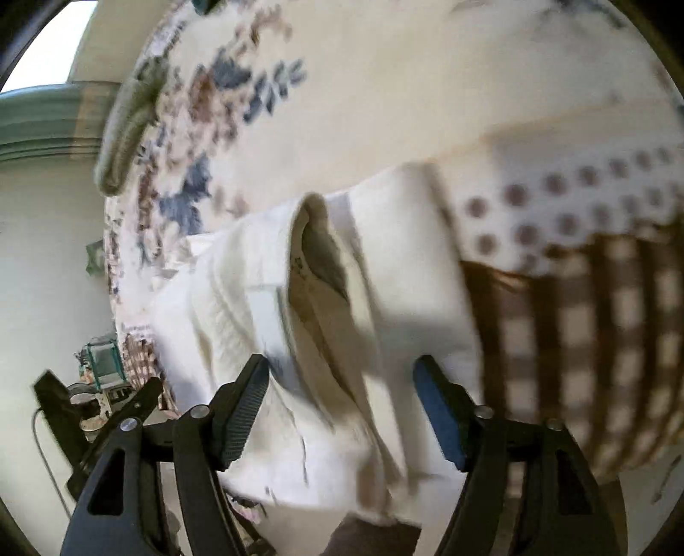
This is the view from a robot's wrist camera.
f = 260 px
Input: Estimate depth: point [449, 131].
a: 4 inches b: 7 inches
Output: a
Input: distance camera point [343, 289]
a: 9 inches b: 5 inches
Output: b
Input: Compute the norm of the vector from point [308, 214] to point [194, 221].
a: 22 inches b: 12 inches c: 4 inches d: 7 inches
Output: d
